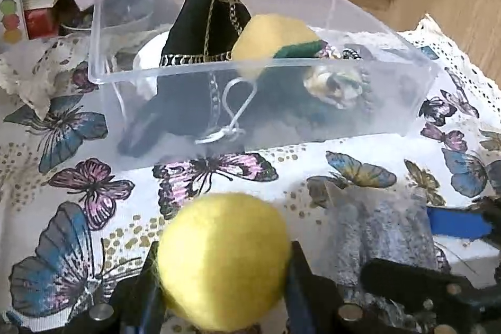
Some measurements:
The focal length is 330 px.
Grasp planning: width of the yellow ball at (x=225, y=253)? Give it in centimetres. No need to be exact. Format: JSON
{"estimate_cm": 4}
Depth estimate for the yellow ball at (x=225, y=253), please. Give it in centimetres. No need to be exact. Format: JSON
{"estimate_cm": 9}
